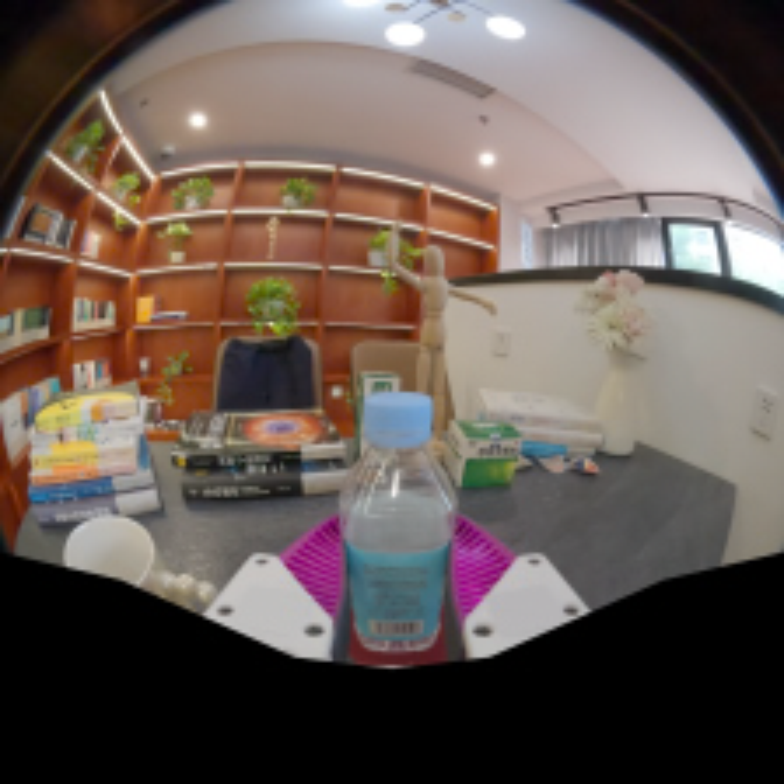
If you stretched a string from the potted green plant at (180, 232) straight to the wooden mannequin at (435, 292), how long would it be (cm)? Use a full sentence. Taking depth into account, the potted green plant at (180, 232) and the wooden mannequin at (435, 292) are 226.7 cm apart.
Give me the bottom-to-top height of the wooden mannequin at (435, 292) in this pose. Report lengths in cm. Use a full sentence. The wooden mannequin at (435, 292) stands 30.3 cm high.
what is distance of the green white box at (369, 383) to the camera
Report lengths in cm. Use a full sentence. The depth of the green white box at (369, 383) is 42.0 cm.
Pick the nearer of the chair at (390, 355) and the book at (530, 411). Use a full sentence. In the comparison between the chair at (390, 355) and the book at (530, 411), the closer to the camera is the book.
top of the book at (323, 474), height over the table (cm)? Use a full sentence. Measured up from the table, the highest point of the book at (323, 474) is at 2.6 cm.
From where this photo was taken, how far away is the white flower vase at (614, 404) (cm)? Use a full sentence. Judging by eye, the white flower vase at (614, 404) is 48.5 cm from the camera.
